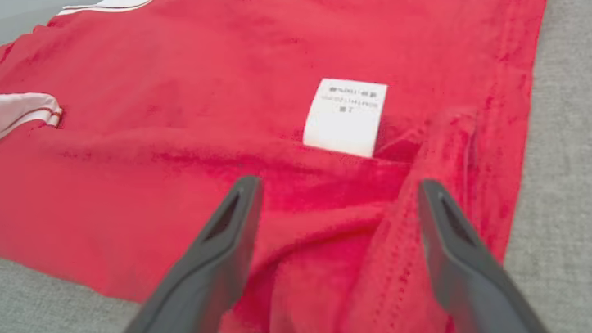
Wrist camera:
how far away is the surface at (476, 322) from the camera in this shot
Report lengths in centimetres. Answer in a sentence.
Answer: From the lens, the surface at (476, 322) is about 6.7 centimetres away.
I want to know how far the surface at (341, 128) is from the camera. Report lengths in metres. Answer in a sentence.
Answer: The estimated depth of the surface at (341, 128) from the camera is 0.150 metres.
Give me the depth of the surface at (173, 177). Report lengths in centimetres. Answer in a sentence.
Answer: From the lens, the surface at (173, 177) is about 19.4 centimetres away.
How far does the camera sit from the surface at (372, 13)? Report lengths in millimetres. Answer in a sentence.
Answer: From the lens, the surface at (372, 13) is about 239 millimetres away.
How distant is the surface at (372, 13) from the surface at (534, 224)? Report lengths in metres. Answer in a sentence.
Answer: Measured point to point, the surface at (534, 224) and the surface at (372, 13) are 0.160 metres apart.
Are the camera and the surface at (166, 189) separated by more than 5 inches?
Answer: Yes.
